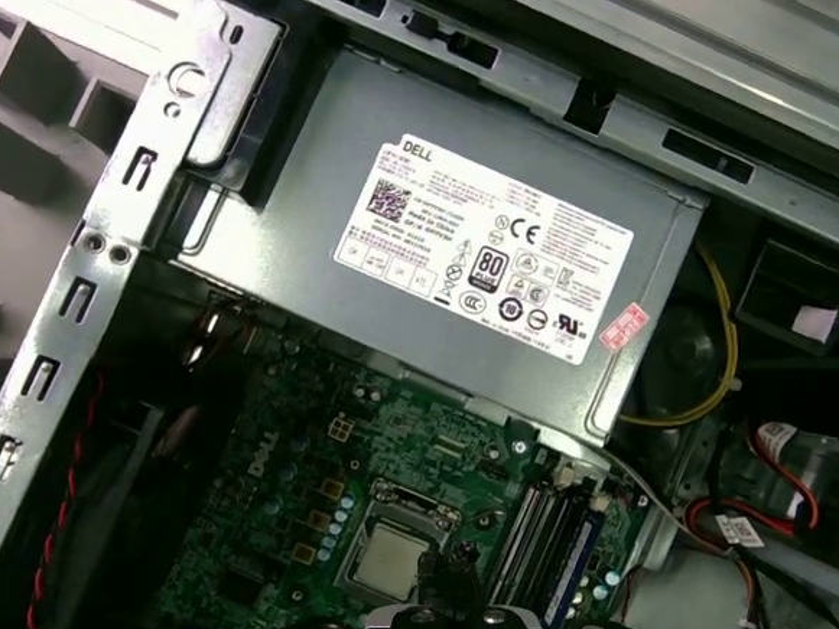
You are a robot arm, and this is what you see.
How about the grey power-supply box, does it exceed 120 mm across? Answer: No
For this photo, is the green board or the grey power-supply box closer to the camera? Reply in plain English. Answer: Going with the grey power-supply box.
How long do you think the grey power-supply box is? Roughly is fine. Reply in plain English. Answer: It's about 115 mm long.
